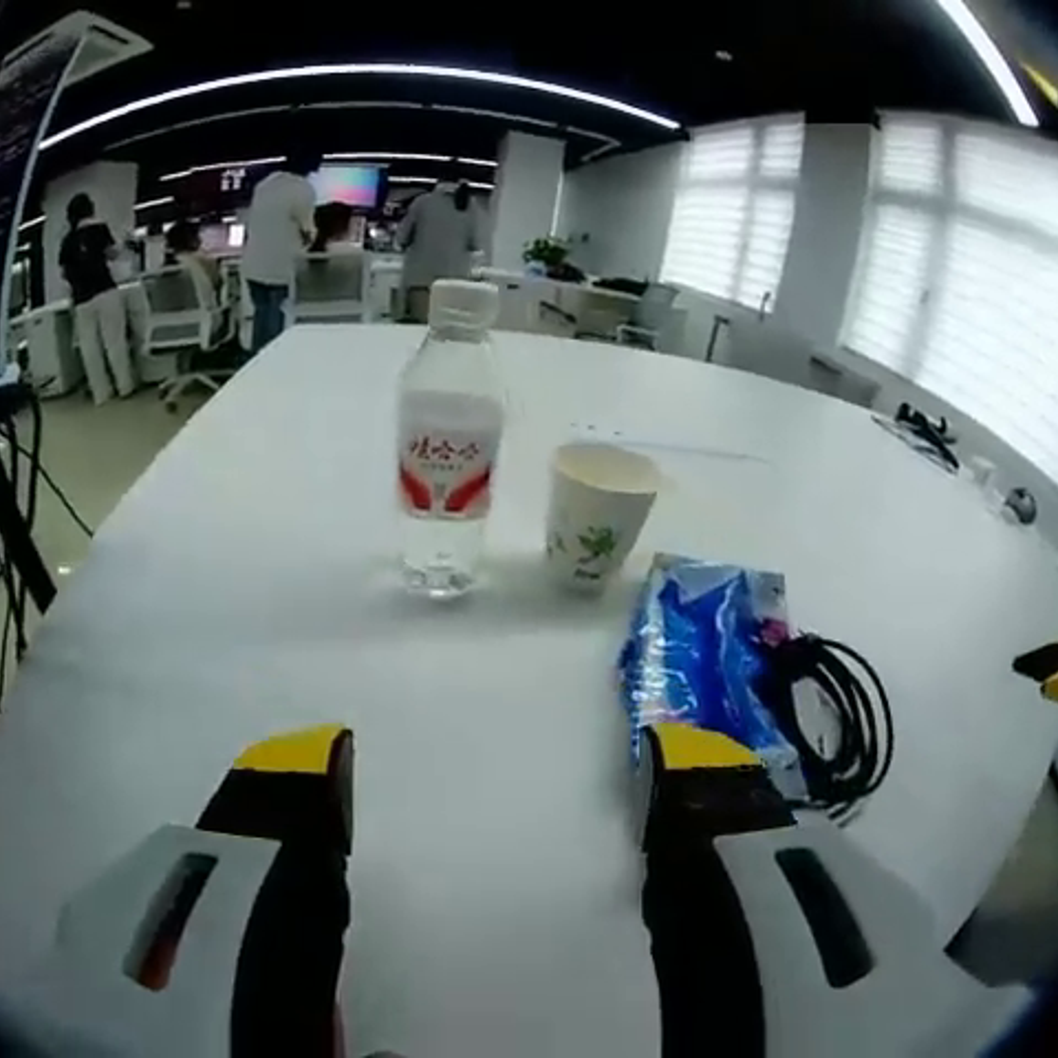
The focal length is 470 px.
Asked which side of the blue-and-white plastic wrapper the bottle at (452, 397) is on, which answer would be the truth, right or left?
left
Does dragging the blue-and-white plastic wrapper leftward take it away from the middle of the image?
no
